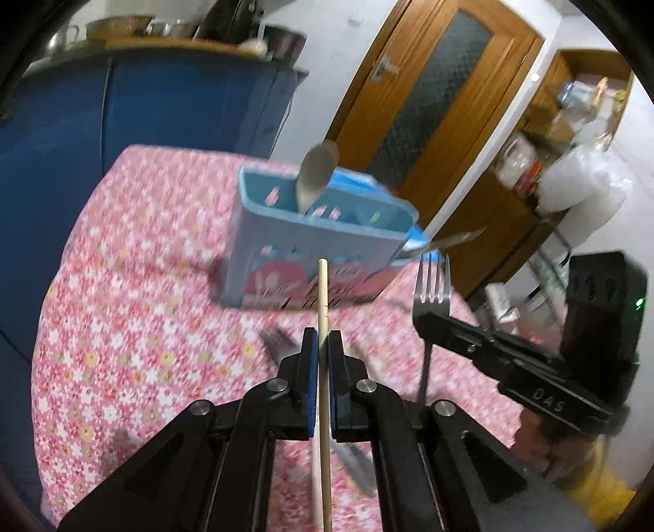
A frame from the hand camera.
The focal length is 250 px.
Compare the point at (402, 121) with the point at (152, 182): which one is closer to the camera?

the point at (152, 182)

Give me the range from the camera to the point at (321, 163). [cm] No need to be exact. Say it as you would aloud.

nineteen centimetres

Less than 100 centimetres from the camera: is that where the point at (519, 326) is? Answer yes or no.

yes

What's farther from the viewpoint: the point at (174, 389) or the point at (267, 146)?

the point at (267, 146)

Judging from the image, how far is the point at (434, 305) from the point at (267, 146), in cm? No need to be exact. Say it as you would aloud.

one hundred forty-five centimetres

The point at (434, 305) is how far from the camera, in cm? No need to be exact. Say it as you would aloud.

fifteen centimetres

